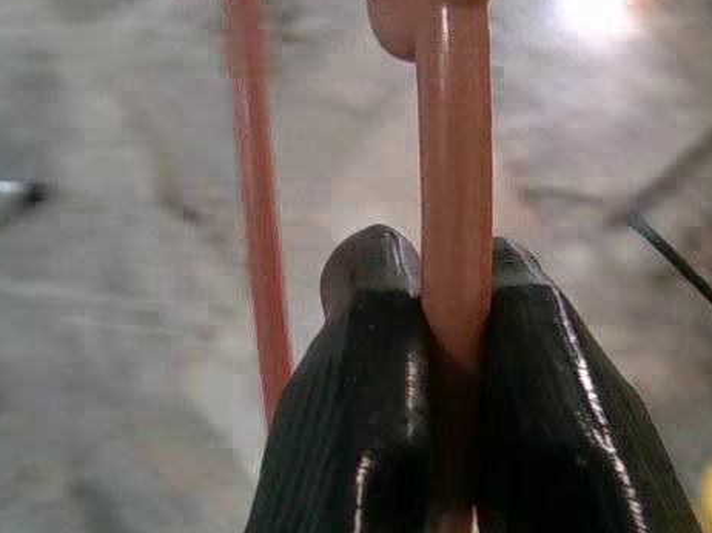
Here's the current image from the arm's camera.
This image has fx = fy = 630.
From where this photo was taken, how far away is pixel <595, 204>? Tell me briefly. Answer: Pixel <595, 204> has a depth from the camera of 967 millimeters.
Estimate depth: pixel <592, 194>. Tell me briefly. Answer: Pixel <592, 194> is at a depth of 972 millimeters.
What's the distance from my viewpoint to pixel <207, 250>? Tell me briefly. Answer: The depth of pixel <207, 250> is 813 millimeters.
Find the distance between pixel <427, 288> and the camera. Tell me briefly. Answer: From the viewpoint of this photo, pixel <427, 288> is 68 millimeters away.
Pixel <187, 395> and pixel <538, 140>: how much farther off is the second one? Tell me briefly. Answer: Behind pixel <187, 395>, at a greater camera distance, sits pixel <538, 140>, by 223 millimeters.
